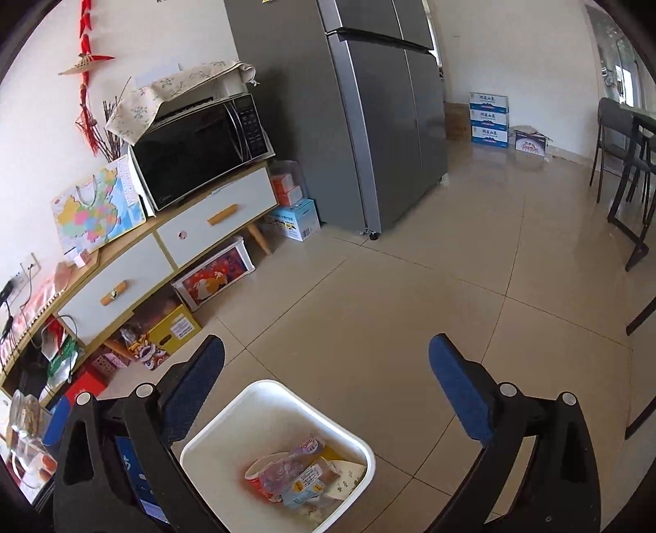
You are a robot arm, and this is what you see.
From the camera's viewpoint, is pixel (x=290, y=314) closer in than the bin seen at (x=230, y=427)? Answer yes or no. No
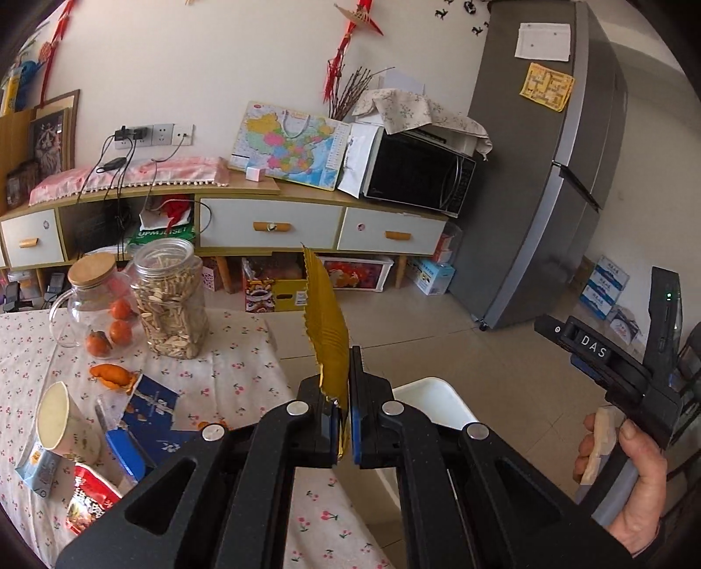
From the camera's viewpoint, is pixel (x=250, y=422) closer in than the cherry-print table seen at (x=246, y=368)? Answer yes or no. Yes
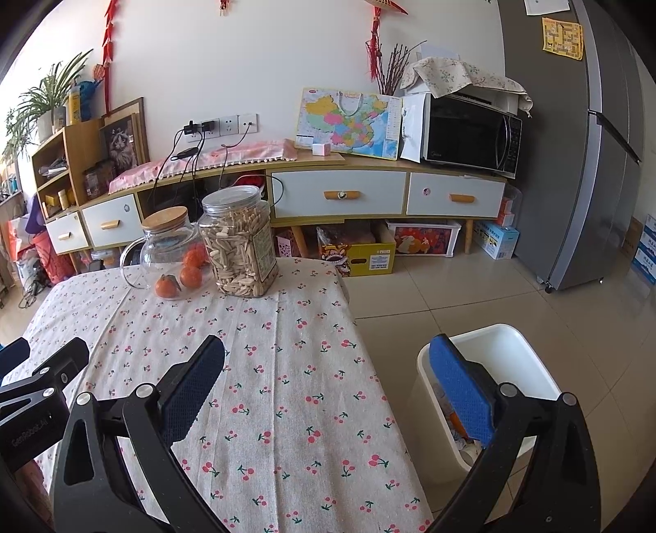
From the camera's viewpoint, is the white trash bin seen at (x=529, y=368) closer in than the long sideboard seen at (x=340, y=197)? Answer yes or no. Yes
